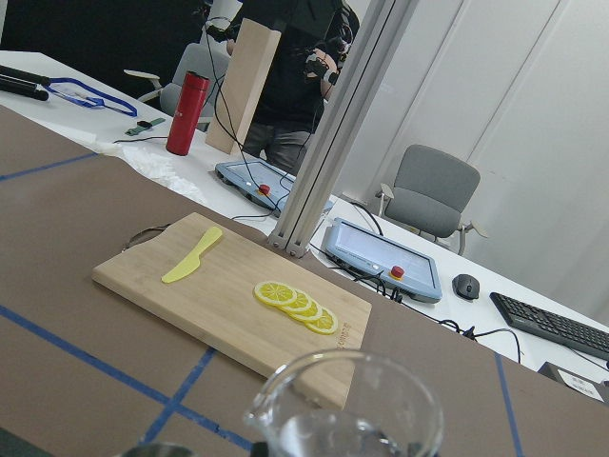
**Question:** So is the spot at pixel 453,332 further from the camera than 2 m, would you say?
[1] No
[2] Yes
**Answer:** 1

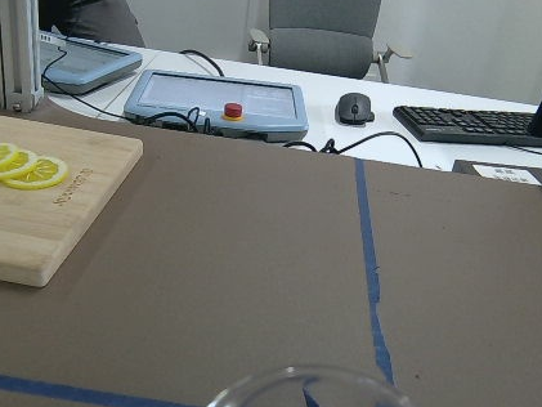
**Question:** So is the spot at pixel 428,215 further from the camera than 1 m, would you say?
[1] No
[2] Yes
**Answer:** 1

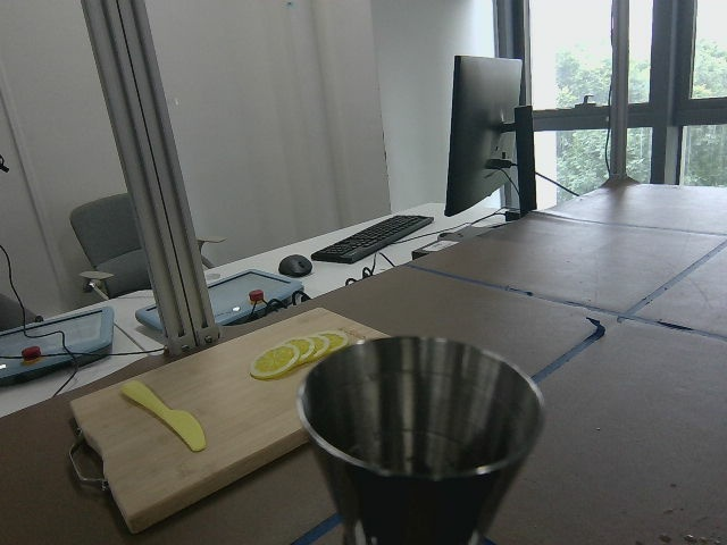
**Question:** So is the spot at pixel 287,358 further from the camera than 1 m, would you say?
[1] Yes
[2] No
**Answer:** 2

